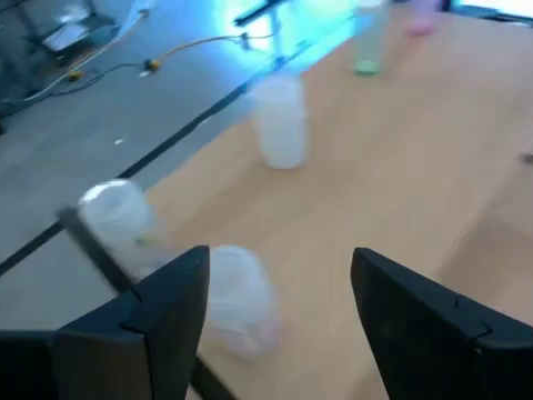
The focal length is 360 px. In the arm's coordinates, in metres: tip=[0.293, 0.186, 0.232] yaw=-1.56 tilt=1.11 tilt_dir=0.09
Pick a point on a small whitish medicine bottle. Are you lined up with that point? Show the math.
Small whitish medicine bottle: at (365, 21)
Where the gripper would land, going straight down: (298, 371)
Offset right in the image ≈ 0.081 m
Offset up in the image ≈ 0.251 m
Image right, in the arm's axes = (cos(yaw), sin(yaw)) = (cos(-1.56), sin(-1.56)) = (0.011, -1.000)
Image up, in the arm's axes = (-sin(yaw), cos(yaw)) = (1.000, 0.011)
Move = offset right × image right + offset up × image up = 0.081 × (0.011, -1.000) + 0.251 × (1.000, 0.011) = (0.252, -0.078) m
Target = tip + move = (0.293, 0.186) + (0.252, -0.078) = (0.545, 0.108) m
Length of the move = √(0.252² + (-0.078)²) = 0.264 m
Lined up (within 0.02 m)? 0.264 ≥ 0.02, so no
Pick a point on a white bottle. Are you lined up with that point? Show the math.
White bottle: at (277, 92)
Where the gripper would land, going straight down: (298, 371)
Offset right in the image ≈ 0.003 m
Offset up in the image ≈ 0.146 m
Image right, in the arm's axes = (cos(yaw), sin(yaw)) = (cos(-1.56), sin(-1.56)) = (0.011, -1.000)
Image up, in the arm's axes = (-sin(yaw), cos(yaw)) = (1.000, 0.011)
Move = offset right × image right + offset up × image up = 0.003 × (0.011, -1.000) + 0.146 × (1.000, 0.011) = (0.146, -0.001) m
Target = tip + move = (0.293, 0.186) + (0.146, -0.001) = (0.439, 0.185) m
Length of the move = √(0.146² + (-0.001)²) = 0.146 m
Lined up (within 0.02 m)? 0.146 ≥ 0.02, so no
